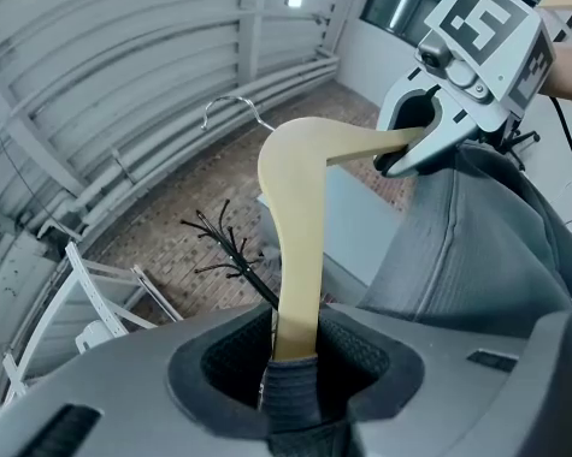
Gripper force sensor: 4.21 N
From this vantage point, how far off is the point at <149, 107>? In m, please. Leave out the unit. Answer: 1.17
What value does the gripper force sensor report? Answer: 4.21 N
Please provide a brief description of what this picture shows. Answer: A wooden clothes hanger is held between a gripper in the foreground and a second gripper at the upper right, with a dark branching stand and a brick-patterned floor in the background.
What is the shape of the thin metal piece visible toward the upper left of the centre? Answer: It is curved into the shape of a hook.
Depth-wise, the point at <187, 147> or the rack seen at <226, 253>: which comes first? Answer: rack seen at <226, 253>
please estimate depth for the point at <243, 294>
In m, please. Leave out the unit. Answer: 1.26
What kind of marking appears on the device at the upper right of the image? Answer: It bears blocky black-and-white square markers.
